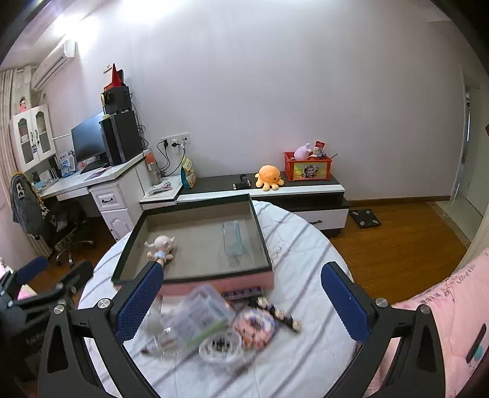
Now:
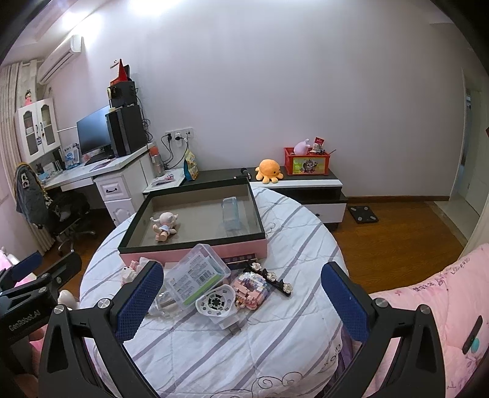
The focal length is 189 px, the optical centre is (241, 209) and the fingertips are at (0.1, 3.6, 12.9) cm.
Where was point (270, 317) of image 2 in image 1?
[279, 356]
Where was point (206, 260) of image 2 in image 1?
[208, 306]
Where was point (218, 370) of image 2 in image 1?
out of view
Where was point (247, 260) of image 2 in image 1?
[252, 293]
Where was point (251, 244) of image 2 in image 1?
[256, 277]
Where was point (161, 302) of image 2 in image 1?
[162, 340]
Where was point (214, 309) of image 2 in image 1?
[218, 352]
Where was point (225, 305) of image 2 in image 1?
[231, 348]
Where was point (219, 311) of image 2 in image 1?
[225, 354]
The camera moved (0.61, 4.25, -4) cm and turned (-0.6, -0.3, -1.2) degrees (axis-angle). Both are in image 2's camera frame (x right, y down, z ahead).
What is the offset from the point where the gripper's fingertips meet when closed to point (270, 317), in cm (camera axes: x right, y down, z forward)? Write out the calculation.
Same point in image 1: (279, 356)
Lens distortion: too large to triangulate
Depth ≈ 23.4 cm
Right of the camera ≈ 4.2 cm
Down from the camera ≈ 15.2 cm
Offset = (right, down, depth) - fingertips = (4.2, 15.2, 23.4) - (0.1, 3.6, 12.9) = (4.1, 11.6, 10.5) cm
If I closed now, would that point be between the fingertips? no
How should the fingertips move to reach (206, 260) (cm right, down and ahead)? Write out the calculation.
Same point in image 1: (208, 306)
Lens distortion: too large to triangulate
Depth ≈ 24.1 cm
Right of the camera ≈ -4.5 cm
Down from the camera ≈ 6.7 cm
Offset = (right, down, depth) - fingertips = (-4.5, 6.7, 24.1) - (0.1, 3.6, 12.9) = (-4.6, 3.1, 11.2) cm
If I closed now, would that point be between the fingertips? no
